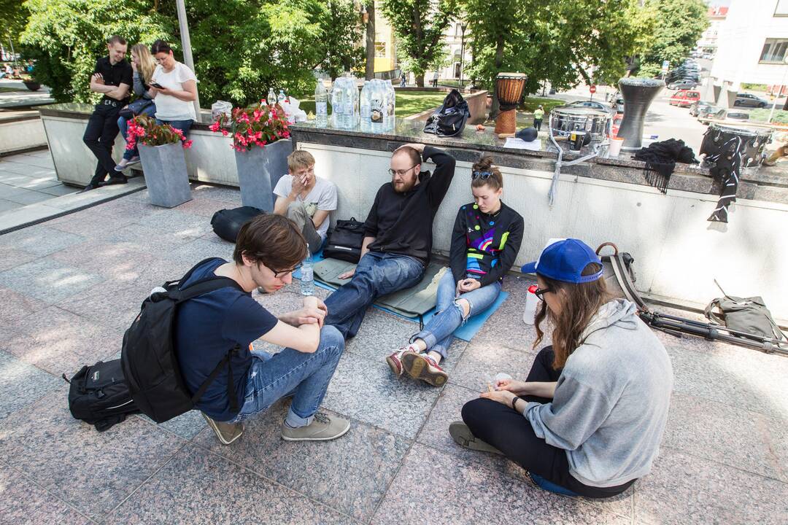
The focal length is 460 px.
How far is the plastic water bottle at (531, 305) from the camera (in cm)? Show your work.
Edges: (534, 284), (529, 325)
Actual span ≈ 33.8 cm
Span in the image = √((534 − 529)² + (325 − 284)²) = 41 px
Depth = focal length × actual span ÷ span in the image = 460 × 33.8 ÷ 41 = 379.2 cm
